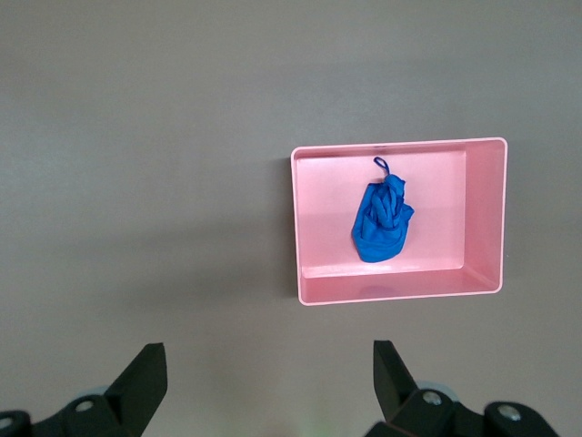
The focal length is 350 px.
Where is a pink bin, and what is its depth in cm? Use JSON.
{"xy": [451, 255], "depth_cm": 63.3}
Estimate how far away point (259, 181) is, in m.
0.60
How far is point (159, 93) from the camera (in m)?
0.58
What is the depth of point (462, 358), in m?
0.67
